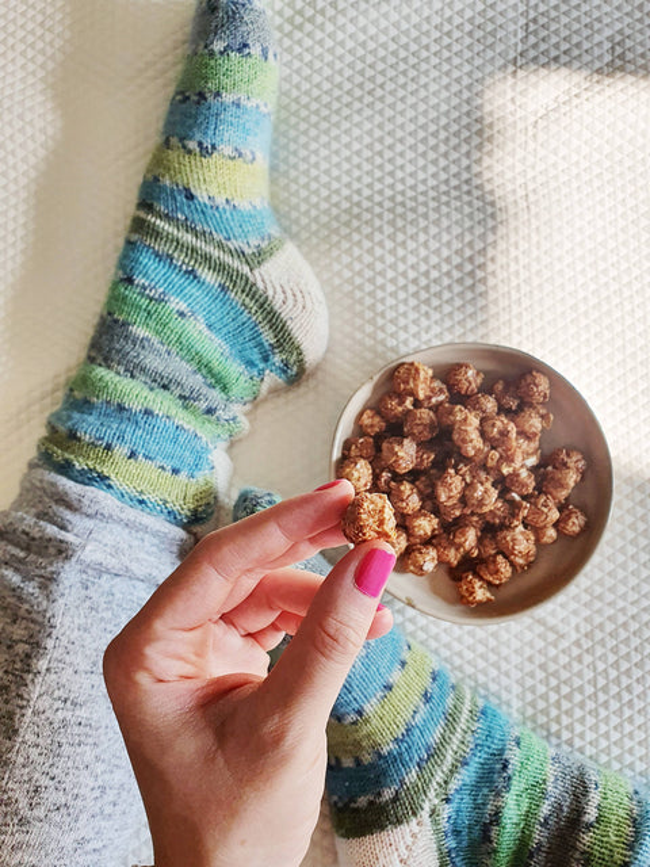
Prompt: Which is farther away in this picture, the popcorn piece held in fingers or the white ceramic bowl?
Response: The white ceramic bowl.

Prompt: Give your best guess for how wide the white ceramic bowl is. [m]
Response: 0.145 metres.

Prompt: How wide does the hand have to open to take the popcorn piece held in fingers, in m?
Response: 0.022 metres.

